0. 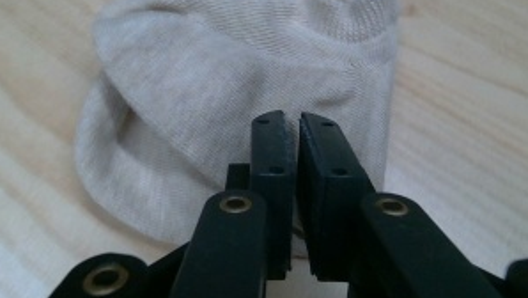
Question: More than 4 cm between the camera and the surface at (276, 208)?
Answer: Yes

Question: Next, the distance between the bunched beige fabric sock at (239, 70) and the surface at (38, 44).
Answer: 7.5 cm

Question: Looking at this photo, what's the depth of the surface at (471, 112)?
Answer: 13.1 cm

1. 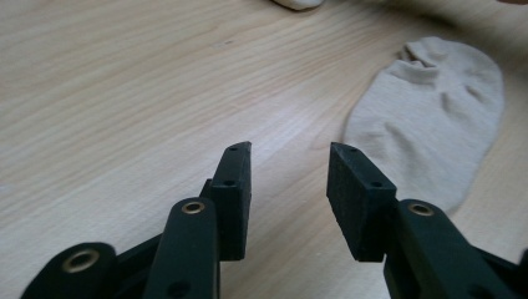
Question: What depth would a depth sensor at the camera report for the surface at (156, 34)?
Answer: 20.6 cm

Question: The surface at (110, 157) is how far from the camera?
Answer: 14.8 cm

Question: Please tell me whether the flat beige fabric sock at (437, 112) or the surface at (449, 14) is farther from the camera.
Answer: The surface at (449, 14)

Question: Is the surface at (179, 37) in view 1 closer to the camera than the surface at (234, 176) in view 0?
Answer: No

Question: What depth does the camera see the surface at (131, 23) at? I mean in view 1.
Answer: 20.9 cm

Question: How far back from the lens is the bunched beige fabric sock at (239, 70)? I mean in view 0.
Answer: 9.6 cm

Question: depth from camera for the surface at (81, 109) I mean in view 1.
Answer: 16.3 cm

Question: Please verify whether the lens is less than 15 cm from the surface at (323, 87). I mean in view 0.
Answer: Yes

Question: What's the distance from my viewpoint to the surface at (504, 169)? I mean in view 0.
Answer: 12.6 cm

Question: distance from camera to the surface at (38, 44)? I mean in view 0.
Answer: 12.4 cm

